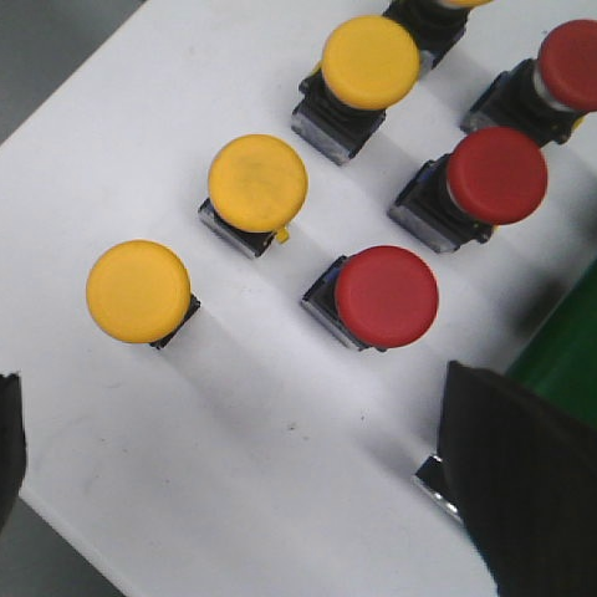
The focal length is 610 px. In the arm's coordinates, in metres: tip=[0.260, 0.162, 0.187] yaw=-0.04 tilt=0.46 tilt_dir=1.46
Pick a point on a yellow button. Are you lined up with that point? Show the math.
Yellow button: pixel (138, 282)
Where the gripper would land: (206, 378)
Offset right in the image ≈ -0.028 m
Offset up in the image ≈ 0.039 m
Image right, in the arm's axes = (cos(yaw), sin(yaw)) = (cos(-0.04), sin(-0.04)) = (0.999, -0.040)
Image up, in the arm's axes = (-sin(yaw), cos(yaw)) = (0.040, 0.999)
Move = offset right × image right + offset up × image up = -0.028 × (0.999, -0.040) + 0.039 × (0.040, 0.999) = (-0.026, 0.040) m
New position = tip + move = (0.260, 0.162) + (-0.026, 0.040) = (0.234, 0.202) m
Distance to move = √((-0.026)² + 0.040²) = 0.048 m
Lined up (within 0.02 m)? 0.048 ≥ 0.02, so no
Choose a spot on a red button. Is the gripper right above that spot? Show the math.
Red button: pixel (495, 167)
Where the gripper would land: (206, 378)
Offset right in the image ≈ 0.106 m
Offset up in the image ≈ 0.088 m
Image right, in the arm's axes = (cos(yaw), sin(yaw)) = (cos(-0.04), sin(-0.04)) = (0.999, -0.040)
Image up, in the arm's axes = (-sin(yaw), cos(yaw)) = (0.040, 0.999)
Move = offset right × image right + offset up × image up = 0.106 × (0.999, -0.040) + 0.088 × (0.040, 0.999) = (0.109, 0.084) m
New position = tip + move = (0.260, 0.162) + (0.109, 0.084) = (0.369, 0.246) m
Distance to move = √(0.109² + 0.084²) = 0.138 m
Lined up (within 0.02 m)? 0.138 ≥ 0.02, so no
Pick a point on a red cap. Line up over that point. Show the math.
Red cap: pixel (387, 291)
Where the gripper would land: (206, 378)
Offset right in the image ≈ 0.064 m
Offset up in the image ≈ 0.040 m
Image right, in the arm's axes = (cos(yaw), sin(yaw)) = (cos(-0.04), sin(-0.04)) = (0.999, -0.040)
Image up, in the arm's axes = (-sin(yaw), cos(yaw)) = (0.040, 0.999)
Move = offset right × image right + offset up × image up = 0.064 × (0.999, -0.040) + 0.040 × (0.040, 0.999) = (0.066, 0.037) m
New position = tip + move = (0.260, 0.162) + (0.066, 0.037) = (0.326, 0.199) m
Distance to move = √(0.066² + 0.037²) = 0.076 m
Lined up already (within 0.02 m)? 0.076 ≥ 0.02, so no
